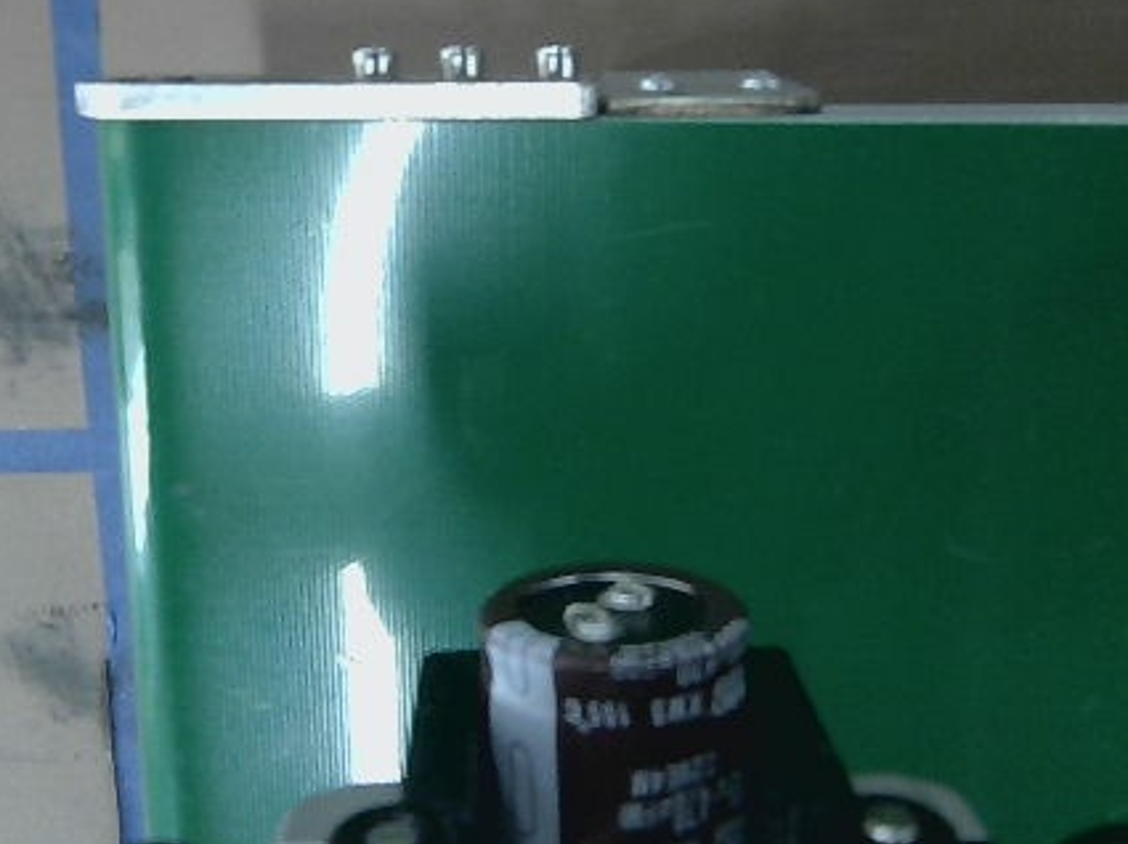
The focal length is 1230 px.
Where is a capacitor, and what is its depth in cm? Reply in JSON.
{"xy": [614, 664], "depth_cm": 13.0}
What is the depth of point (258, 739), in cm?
21.3
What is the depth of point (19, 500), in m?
0.282
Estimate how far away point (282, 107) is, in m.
0.186
